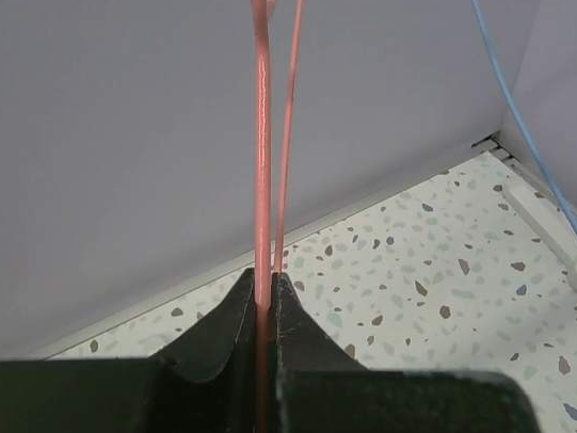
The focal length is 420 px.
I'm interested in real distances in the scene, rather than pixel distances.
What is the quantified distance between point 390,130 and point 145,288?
1.486ft

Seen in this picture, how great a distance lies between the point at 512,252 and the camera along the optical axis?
60.3cm

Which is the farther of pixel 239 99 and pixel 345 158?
pixel 345 158

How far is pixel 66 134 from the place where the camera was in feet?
1.41

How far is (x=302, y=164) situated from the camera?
2.010ft

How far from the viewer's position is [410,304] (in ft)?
1.90

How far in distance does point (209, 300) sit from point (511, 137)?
0.60 m

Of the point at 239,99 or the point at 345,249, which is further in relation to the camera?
the point at 345,249

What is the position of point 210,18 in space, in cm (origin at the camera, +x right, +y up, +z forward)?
(-7.8, 19.7, 41.0)

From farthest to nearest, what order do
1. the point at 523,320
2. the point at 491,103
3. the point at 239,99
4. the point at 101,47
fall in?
the point at 491,103 → the point at 523,320 → the point at 239,99 → the point at 101,47

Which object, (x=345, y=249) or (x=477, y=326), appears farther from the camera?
(x=345, y=249)

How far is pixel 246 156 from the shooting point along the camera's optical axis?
557 millimetres

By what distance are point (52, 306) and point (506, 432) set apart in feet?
2.19

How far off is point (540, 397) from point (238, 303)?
52.0cm

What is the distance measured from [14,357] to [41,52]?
48.2 cm

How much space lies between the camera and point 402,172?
28.74 inches

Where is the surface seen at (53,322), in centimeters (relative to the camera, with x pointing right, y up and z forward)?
(-34.6, -15.6, 61.1)

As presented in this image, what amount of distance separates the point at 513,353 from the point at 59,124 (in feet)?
1.93

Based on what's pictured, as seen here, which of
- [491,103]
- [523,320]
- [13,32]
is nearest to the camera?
[13,32]

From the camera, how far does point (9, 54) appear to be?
35.7 centimetres

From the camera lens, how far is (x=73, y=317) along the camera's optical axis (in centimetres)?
62.0

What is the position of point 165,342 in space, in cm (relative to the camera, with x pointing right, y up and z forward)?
(-17.4, -17.9, 59.1)

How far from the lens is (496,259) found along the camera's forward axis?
0.60m
